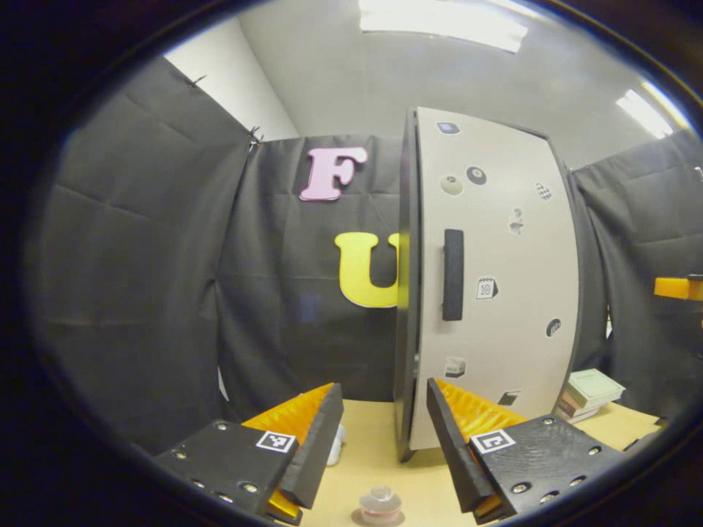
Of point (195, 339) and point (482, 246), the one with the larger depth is point (195, 339).
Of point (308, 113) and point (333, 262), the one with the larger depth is point (308, 113).
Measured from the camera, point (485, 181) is 0.382 meters away.
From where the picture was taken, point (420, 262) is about 0.381 meters away.
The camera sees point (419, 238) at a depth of 0.388 meters.
